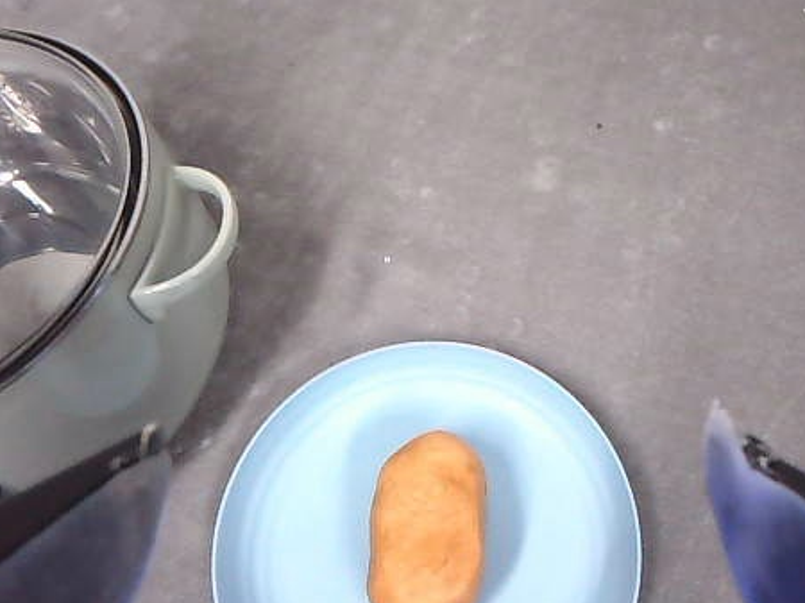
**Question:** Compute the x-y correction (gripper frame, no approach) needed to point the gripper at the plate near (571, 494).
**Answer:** Go 6.5 cm to the right and 16.5 cm down.

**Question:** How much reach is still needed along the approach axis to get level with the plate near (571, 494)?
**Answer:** About 21.9 cm along the axis.

